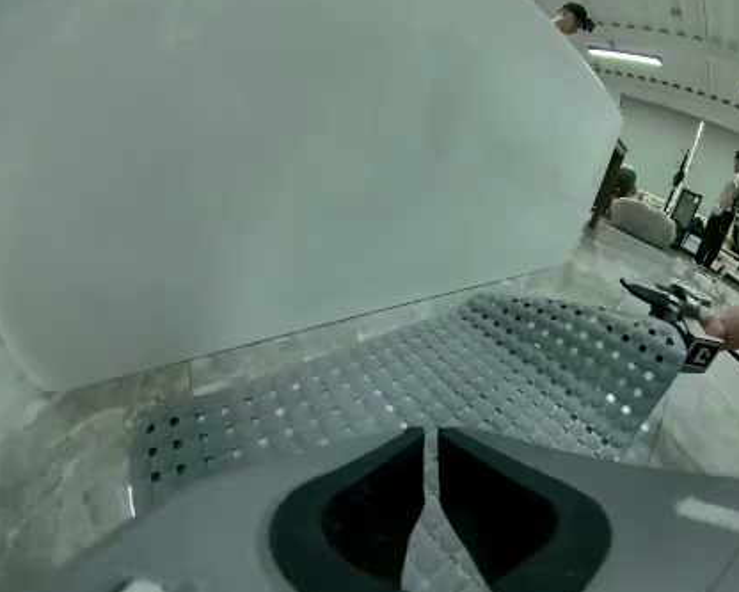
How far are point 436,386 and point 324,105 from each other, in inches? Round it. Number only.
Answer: 14
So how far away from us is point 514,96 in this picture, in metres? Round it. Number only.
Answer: 0.35
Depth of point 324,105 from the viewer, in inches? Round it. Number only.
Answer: 10
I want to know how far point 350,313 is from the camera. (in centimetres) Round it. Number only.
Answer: 43
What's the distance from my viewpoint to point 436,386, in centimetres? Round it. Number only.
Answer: 32
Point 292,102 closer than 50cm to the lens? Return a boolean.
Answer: true
